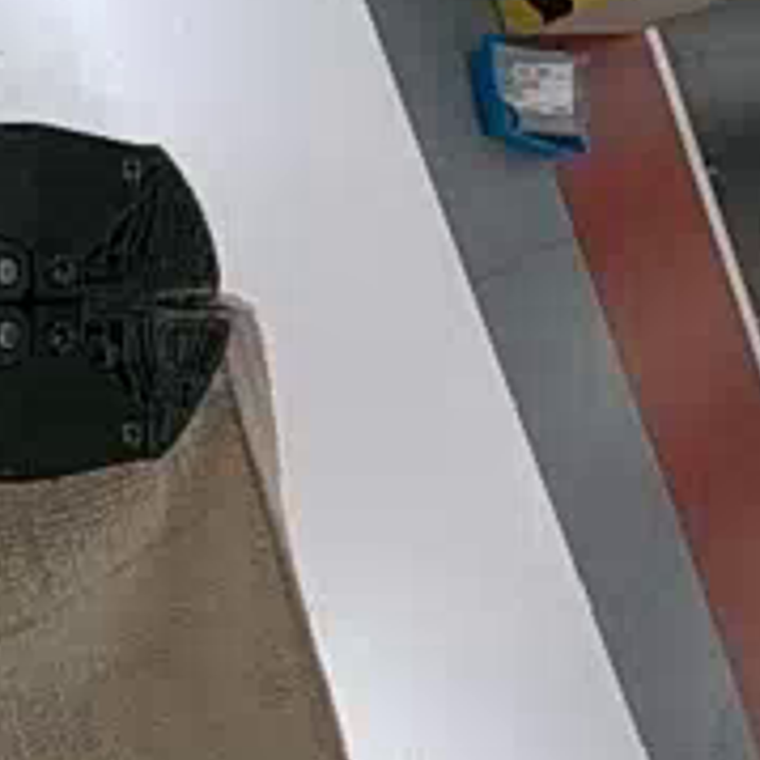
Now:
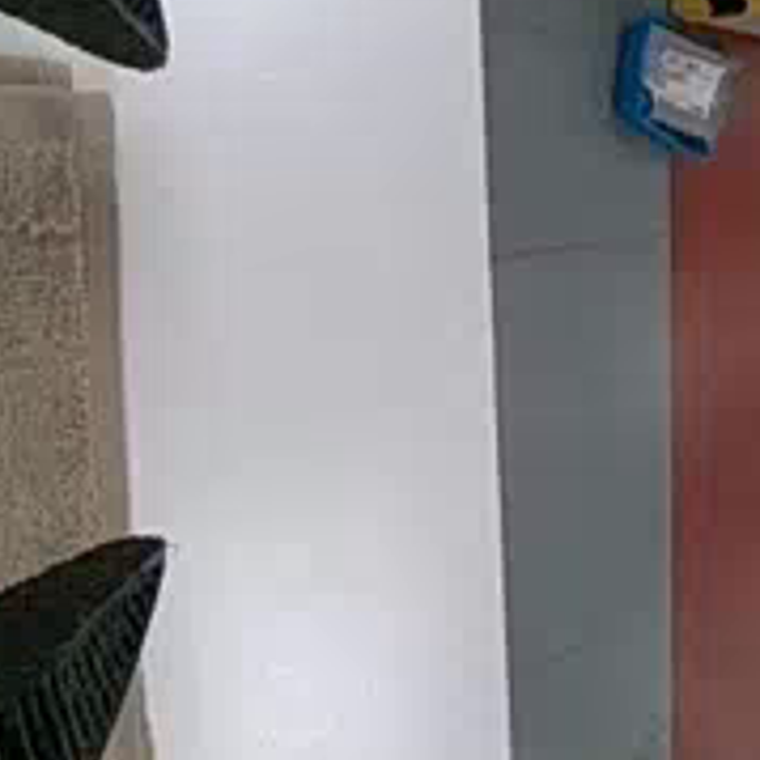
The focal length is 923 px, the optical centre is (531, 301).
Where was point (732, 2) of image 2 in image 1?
[558, 3]
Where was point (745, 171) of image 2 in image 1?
[624, 159]
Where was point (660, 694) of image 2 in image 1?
[718, 673]
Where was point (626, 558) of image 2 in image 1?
[640, 550]
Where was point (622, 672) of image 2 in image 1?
[675, 663]
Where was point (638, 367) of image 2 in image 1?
[590, 365]
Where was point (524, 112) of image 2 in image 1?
hidden
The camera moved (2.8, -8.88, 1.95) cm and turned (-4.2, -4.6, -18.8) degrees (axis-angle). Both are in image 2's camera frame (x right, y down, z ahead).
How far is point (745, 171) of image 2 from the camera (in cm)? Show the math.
Match in image 1: (624, 159)
Lens distortion: small
Corrected for the turn = (624, 159) rotated by (4.2, 4.6, 18.8) degrees = (753, 139)
Parallax in y = 139 - 171 = -32 px
Pixels from centre = 139 - 301 = -162 px
Depth = (focal length × move down - pixels from centre × move ahead) / parallax = (923 × (-8.88) - (-162) × 1.95) / (-32) = (-8196.24 - (-315.9)) / (-32) = -7880.34 / (-32) = 246.3 cm
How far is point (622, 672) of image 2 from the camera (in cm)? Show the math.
Match in image 1: (675, 663)
Lens distortion: small
Corrected for the turn = (675, 663) rotated by (4.2, 4.6, 18.8) degrees = (633, 630)
Parallax in y = 630 - 672 = -42 px
Pixels from centre = 630 - 301 = 329 px
Depth = (focal length × move down - pixels from centre × move ahead) / parallax = (923 × (-8.88) - 329 × 1.95) / (-42) = (-8196.24 - 641.55) / (-42) = -8837.79 / (-42) = 210.4 cm
